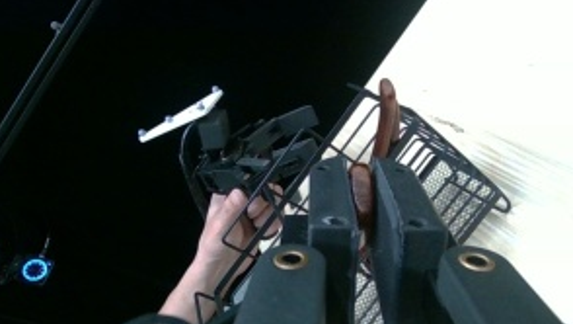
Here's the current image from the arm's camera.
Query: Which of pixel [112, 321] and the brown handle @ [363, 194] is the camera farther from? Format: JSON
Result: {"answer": "pixel [112, 321]"}
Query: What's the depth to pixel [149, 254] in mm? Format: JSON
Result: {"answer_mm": 1259}
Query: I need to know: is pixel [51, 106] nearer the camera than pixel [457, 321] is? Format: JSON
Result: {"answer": false}
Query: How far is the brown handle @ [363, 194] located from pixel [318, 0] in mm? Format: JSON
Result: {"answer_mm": 1036}
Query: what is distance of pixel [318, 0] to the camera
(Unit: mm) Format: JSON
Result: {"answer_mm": 1056}
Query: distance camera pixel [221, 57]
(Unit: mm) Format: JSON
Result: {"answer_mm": 1062}
